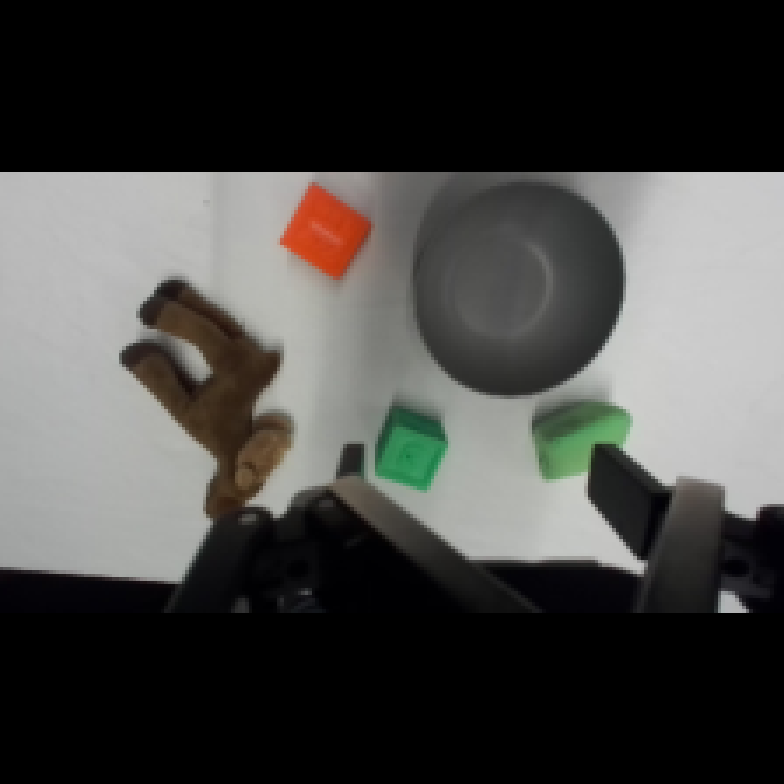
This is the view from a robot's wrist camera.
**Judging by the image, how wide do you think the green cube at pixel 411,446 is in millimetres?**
61

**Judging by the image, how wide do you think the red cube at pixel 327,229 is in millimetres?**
55

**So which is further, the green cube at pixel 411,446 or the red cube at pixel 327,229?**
green cube

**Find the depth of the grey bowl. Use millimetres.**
404

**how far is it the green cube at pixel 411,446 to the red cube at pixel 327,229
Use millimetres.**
206

